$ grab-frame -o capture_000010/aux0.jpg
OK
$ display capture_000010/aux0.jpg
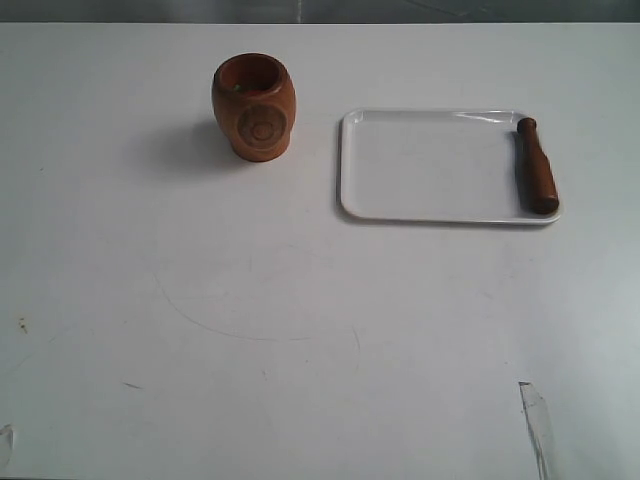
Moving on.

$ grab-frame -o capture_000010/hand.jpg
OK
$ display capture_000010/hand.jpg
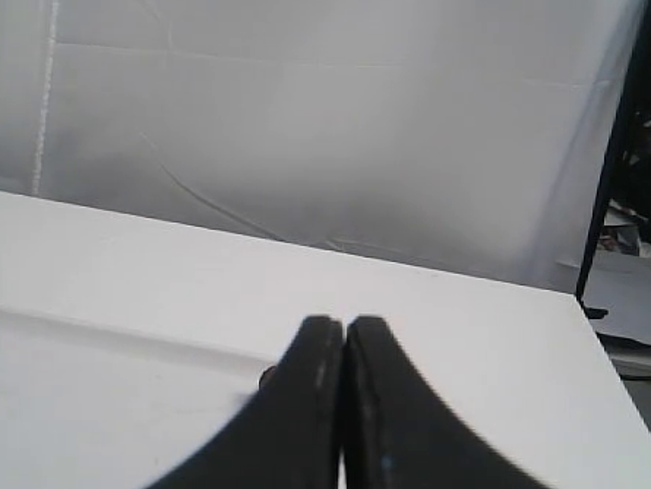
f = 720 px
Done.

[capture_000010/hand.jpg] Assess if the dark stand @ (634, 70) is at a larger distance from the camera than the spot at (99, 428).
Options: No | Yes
Yes
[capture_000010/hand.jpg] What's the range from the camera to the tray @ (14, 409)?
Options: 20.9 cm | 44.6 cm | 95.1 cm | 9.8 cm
44.6 cm
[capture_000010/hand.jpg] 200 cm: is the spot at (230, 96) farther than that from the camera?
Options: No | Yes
No
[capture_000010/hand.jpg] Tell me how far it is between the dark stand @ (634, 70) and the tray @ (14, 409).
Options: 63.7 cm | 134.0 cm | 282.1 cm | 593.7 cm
63.7 cm
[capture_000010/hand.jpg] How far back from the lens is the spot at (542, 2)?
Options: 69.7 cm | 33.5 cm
69.7 cm
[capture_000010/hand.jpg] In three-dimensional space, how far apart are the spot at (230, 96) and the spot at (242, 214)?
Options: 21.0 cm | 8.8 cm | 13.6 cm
13.6 cm
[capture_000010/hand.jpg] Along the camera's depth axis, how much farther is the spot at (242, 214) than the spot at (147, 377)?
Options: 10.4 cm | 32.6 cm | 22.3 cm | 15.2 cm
32.6 cm
